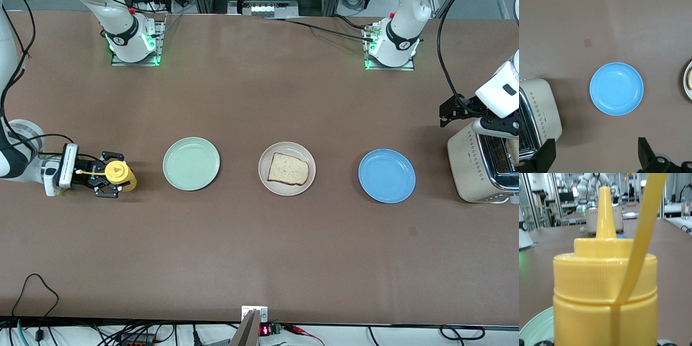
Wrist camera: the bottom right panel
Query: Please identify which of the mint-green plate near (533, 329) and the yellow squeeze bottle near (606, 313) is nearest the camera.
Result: The yellow squeeze bottle
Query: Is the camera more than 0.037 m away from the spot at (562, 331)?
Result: Yep
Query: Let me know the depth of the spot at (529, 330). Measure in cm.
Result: About 35.5 cm
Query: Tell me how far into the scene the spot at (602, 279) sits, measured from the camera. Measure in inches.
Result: About 3.2 in
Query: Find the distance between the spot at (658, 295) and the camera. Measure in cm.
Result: About 44.1 cm
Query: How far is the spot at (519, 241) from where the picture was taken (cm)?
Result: About 102.6 cm
